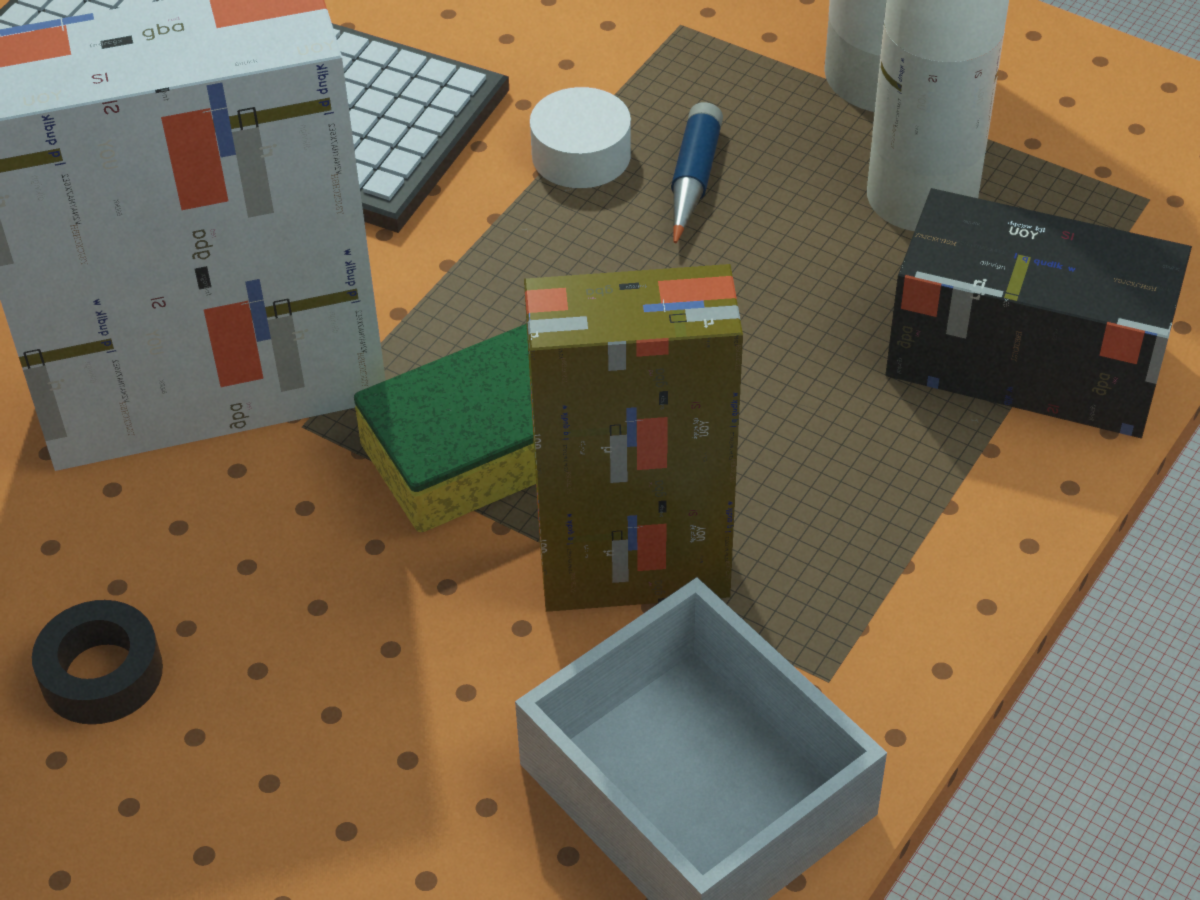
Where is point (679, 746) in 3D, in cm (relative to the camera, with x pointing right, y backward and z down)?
(3.5, -93.9, 12.9)

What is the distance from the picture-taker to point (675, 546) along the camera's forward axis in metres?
0.962

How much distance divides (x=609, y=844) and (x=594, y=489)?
0.150 metres

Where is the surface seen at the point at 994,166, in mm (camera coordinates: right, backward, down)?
(217, -1185, -156)

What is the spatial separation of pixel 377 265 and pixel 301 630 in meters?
0.239

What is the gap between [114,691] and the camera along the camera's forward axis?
37.15 inches

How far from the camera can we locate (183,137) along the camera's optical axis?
92.3cm

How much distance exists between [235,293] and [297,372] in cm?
6.4

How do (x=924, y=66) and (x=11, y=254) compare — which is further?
(x=924, y=66)

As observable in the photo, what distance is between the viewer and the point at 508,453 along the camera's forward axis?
101.2cm

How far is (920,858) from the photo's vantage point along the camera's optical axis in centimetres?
197.3

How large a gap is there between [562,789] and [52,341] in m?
0.314

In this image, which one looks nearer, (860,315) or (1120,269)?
(1120,269)

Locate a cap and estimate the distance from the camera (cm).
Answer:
[580, 137], 116.8 cm

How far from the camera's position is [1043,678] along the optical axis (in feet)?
6.892

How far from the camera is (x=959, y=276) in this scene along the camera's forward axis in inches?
40.45

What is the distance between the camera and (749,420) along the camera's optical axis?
3.498 ft

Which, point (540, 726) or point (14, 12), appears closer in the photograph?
point (540, 726)
